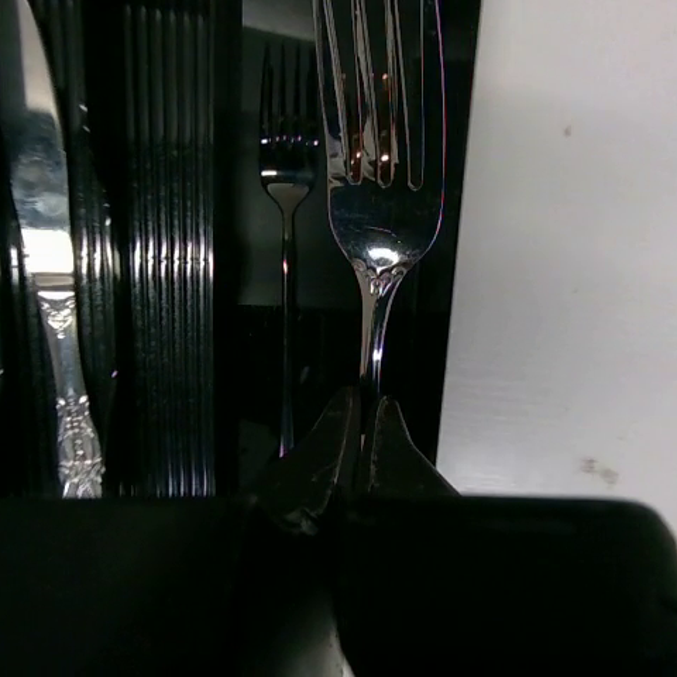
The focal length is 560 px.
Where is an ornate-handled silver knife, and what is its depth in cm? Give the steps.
Pixel: (28, 112)
Opposite edges: (23, 252), (72, 244)
Span in the image = sqrt((72 - 23)^2 + (252 - 244)^2) = 50 px
Real span: about 1.9 cm
Depth = focal length * real span / span in the image = 560 * 1.9 / 50 = 21.3 cm
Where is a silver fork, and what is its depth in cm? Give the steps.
Pixel: (382, 85)
Opposite edges: (329, 203), (443, 195)
Span in the image = sqrt((443 - 329)^2 + (203 - 195)^2) = 114 px
Real span: about 2.9 cm
Depth = focal length * real span / span in the image = 560 * 2.9 / 114 = 14.2 cm
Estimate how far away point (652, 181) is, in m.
0.260
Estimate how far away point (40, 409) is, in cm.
23.0
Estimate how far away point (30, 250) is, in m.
0.215
